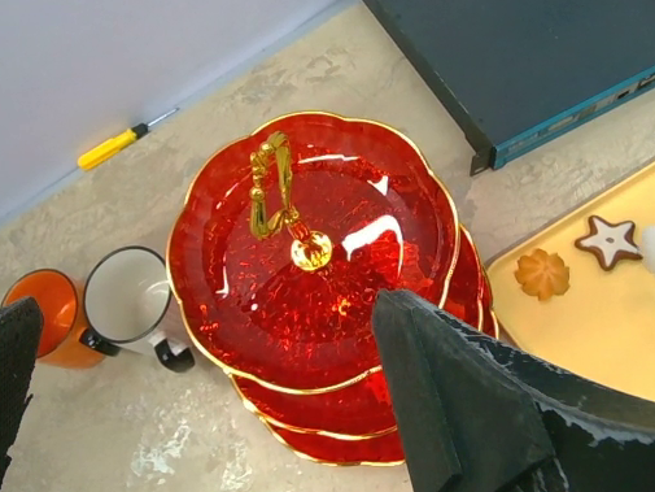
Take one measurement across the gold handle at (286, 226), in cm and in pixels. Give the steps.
Actual size: about 7.3 cm
Opposite edges: (256, 152), (304, 269)
Size in pixels = sqrt((304 - 256)^2 + (269 - 152)^2) = 126 px
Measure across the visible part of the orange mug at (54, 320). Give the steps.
Actual size: about 10.9 cm
Opposite edges: (24, 276), (87, 367)
Size in pixels = sqrt((87 - 24)^2 + (367 - 276)^2) = 111 px
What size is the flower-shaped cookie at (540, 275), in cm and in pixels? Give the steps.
Actual size: about 4.1 cm
Opposite edges: (522, 285), (565, 263)
Size in pixels = sqrt((565 - 522)^2 + (285 - 263)^2) = 48 px
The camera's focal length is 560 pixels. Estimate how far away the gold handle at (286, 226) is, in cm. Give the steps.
Distance from the camera = focal length * actual size / size in pixels = 560 * 7.3 / 126 = 32.4 cm
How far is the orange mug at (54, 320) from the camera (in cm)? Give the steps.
Distance from the camera = focal length * actual size / size in pixels = 560 * 10.9 / 111 = 55.0 cm
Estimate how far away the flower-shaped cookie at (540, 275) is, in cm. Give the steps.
Distance from the camera = focal length * actual size / size in pixels = 560 * 4.1 / 48 = 47.8 cm
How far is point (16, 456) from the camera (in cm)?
56.5
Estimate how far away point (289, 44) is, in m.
0.68
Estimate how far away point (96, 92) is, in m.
0.65
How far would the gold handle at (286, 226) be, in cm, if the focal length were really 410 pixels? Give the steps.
Distance from the camera = focal length * actual size / size in pixels = 410 * 7.3 / 126 = 23.8 cm
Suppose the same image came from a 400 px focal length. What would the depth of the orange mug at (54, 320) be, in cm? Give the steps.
Distance from the camera = focal length * actual size / size in pixels = 400 * 10.9 / 111 = 39.3 cm
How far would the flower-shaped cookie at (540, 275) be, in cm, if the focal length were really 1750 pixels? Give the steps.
Distance from the camera = focal length * actual size / size in pixels = 1750 * 4.1 / 48 = 149.5 cm
